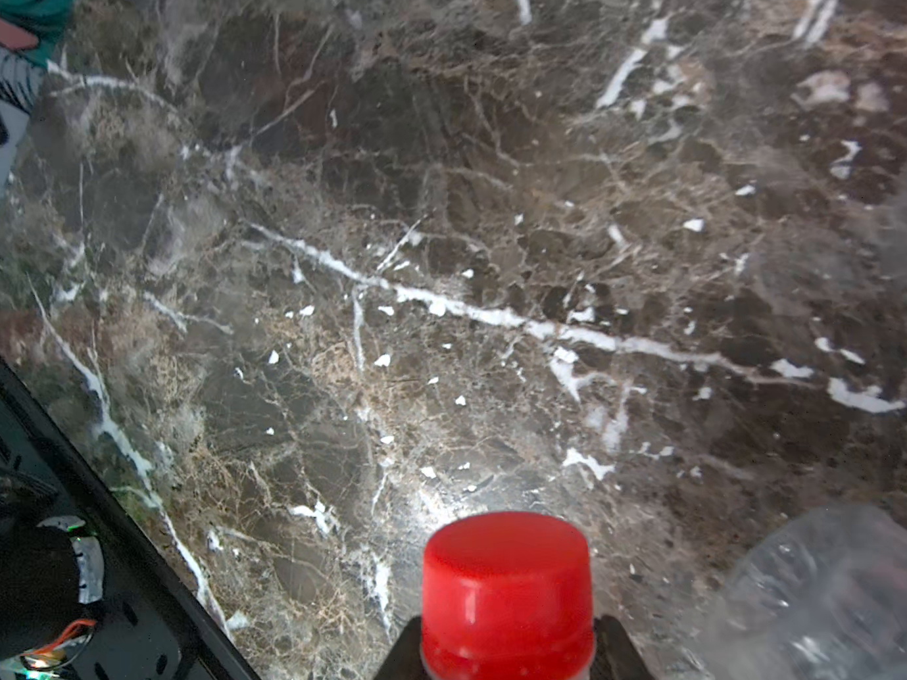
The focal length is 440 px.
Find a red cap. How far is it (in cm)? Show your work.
Location: (508, 585)
Opposite edges: (422, 604), (591, 604)
Span in pixels = 591 − 422 = 169 px
True span ≈ 2.8 cm
Depth = focal length × true span / span in pixels = 440 × 2.8 / 169 = 7.3 cm
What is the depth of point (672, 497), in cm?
16.4
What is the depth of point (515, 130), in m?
0.20
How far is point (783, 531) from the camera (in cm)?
15.1
